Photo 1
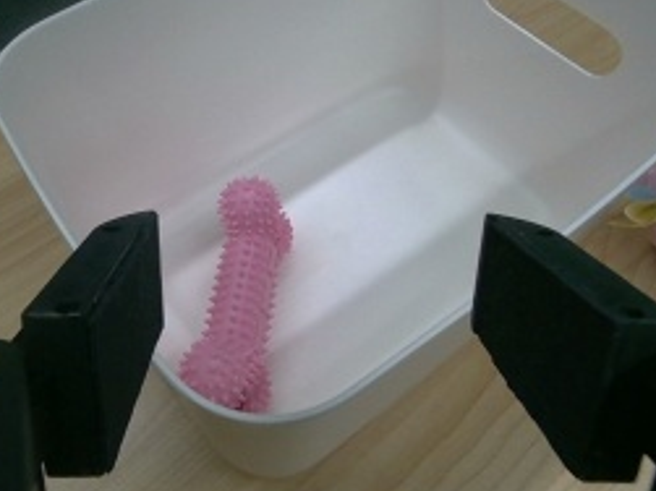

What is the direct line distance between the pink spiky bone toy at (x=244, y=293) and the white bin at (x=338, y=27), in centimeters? 16.5 cm.
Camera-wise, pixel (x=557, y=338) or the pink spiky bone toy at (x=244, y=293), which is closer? Pixel (x=557, y=338).
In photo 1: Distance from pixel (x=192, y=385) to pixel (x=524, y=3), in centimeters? 40.0 cm.
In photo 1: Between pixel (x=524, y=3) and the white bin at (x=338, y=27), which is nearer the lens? The white bin at (x=338, y=27).
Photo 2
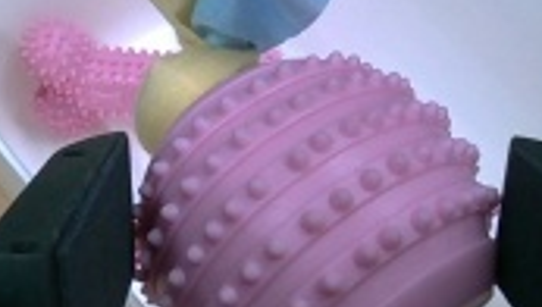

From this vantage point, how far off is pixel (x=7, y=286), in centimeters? 7.0 cm.
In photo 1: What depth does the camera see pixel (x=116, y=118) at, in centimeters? 25.5 cm.
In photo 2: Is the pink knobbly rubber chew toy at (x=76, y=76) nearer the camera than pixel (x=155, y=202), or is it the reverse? Pixel (x=155, y=202).
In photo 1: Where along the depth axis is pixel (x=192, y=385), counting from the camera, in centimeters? 23.3 cm.
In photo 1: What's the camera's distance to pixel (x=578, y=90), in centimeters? 30.5 cm.
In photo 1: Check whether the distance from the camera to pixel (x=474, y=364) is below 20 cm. No.
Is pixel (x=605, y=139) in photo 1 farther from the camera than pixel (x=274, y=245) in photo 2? Yes.
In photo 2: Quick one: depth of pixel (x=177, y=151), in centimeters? 9.8 cm.
